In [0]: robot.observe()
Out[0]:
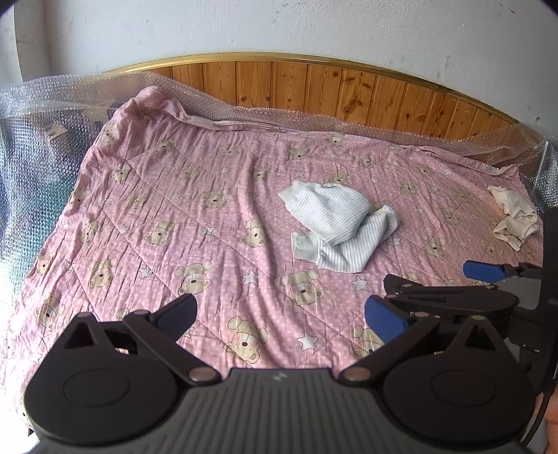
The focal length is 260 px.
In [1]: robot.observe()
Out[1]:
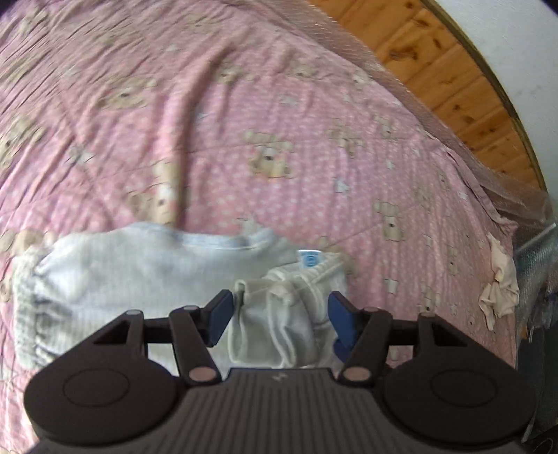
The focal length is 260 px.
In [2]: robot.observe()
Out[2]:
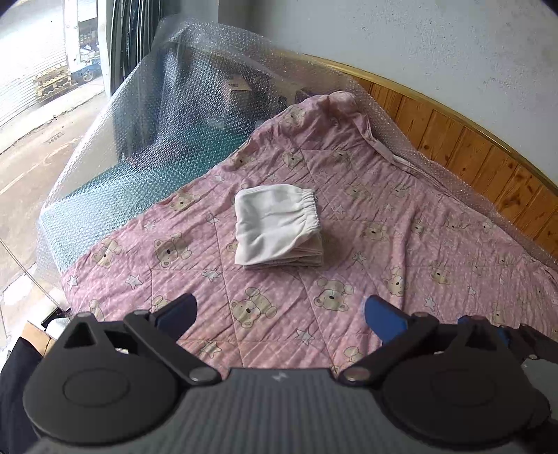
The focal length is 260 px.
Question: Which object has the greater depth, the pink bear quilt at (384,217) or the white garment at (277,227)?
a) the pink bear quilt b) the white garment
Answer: a) the pink bear quilt

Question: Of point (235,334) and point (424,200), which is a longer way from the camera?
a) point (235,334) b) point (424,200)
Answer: b) point (424,200)

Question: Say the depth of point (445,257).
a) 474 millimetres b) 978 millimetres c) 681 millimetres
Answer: a) 474 millimetres

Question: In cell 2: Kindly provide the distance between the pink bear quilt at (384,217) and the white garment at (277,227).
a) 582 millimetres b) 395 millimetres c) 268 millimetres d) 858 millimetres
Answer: c) 268 millimetres

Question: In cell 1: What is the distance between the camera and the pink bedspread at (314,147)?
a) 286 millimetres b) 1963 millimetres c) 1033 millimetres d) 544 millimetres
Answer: a) 286 millimetres

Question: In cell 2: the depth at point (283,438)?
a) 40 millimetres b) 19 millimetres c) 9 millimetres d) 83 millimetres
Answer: a) 40 millimetres

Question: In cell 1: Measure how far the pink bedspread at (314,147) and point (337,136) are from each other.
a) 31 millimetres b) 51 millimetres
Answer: b) 51 millimetres

